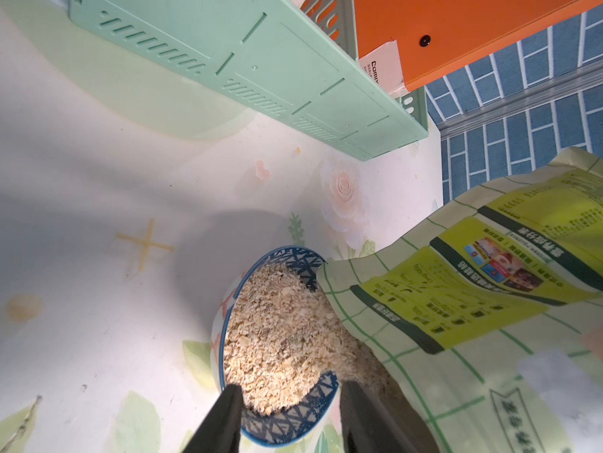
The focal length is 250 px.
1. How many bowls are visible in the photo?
One bowl
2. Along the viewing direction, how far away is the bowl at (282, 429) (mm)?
160
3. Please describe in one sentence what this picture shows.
A patterned bowl filled with flaky, oat-like food stands on a floral surface beside a green and cream bag, with green and orange plastic items nearby and black gripper fingers at the lower edge.
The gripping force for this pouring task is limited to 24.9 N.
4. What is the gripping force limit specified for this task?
The gripping force limit is 24.9 N.
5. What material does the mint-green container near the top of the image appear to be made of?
It appears to be made of plastic.
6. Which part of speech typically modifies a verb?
An adverb typically modifies a verb.
